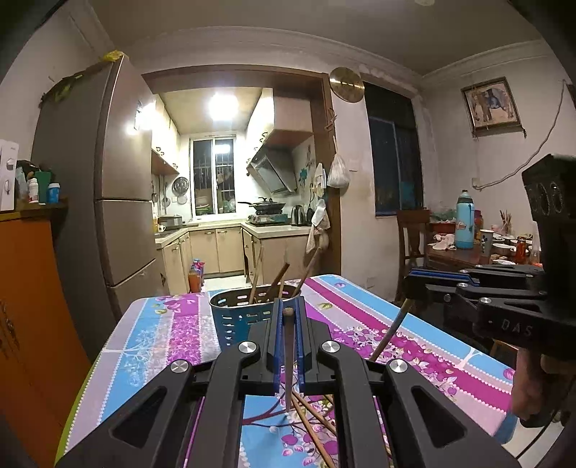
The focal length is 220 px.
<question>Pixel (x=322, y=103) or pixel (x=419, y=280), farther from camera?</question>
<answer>pixel (x=322, y=103)</answer>
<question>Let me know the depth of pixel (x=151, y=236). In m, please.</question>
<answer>1.13m</answer>
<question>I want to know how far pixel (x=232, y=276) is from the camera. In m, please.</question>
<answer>3.24m</answer>
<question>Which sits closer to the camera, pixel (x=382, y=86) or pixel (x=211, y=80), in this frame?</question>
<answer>pixel (x=211, y=80)</answer>
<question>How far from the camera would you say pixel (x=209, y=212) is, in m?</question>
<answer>3.52m</answer>
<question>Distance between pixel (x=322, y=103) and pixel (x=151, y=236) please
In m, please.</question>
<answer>1.59m</answer>
